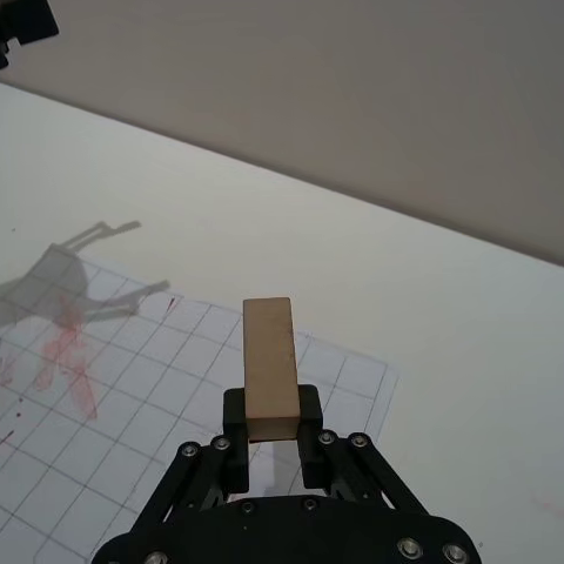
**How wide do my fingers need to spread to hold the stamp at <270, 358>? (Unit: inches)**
0.7 inches

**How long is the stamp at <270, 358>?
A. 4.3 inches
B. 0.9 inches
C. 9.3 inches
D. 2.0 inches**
D.

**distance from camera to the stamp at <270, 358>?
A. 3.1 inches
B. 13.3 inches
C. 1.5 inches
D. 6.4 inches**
D.

